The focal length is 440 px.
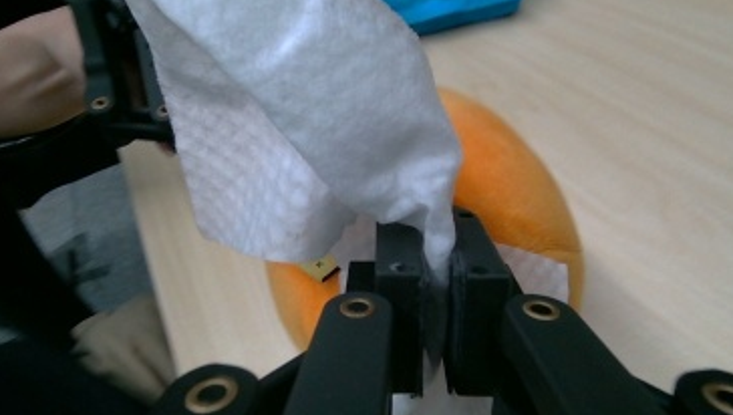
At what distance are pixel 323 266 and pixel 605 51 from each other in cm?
26.2

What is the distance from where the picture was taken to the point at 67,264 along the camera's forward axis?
4.319 feet

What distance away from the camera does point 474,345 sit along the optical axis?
76 mm

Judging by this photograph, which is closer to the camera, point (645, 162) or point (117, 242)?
point (645, 162)

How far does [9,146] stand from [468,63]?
308 millimetres

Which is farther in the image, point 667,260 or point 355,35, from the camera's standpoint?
point 667,260

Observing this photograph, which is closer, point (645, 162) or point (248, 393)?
point (248, 393)

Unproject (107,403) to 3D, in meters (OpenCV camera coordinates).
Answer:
(-0.175, 0.133, 0.301)

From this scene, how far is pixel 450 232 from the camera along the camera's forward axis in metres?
0.087

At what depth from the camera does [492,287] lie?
0.074 m

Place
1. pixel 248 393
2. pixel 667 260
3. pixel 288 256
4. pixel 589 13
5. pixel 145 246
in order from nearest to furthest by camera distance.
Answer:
pixel 248 393, pixel 288 256, pixel 667 260, pixel 145 246, pixel 589 13

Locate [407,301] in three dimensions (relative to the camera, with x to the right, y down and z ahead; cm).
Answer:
(0.7, 1.6, 7.6)

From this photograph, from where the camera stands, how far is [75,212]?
1467 mm

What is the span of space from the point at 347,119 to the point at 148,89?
0.456 ft

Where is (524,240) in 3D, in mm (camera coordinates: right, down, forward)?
(46, 10, 125)

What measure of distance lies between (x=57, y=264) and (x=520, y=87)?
58.39 inches

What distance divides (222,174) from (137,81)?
110 mm

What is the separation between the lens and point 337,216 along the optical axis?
100 mm

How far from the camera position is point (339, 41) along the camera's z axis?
0.075 m

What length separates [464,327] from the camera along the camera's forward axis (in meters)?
0.076

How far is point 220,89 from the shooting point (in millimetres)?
89

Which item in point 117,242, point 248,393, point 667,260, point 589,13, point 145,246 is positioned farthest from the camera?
point 117,242
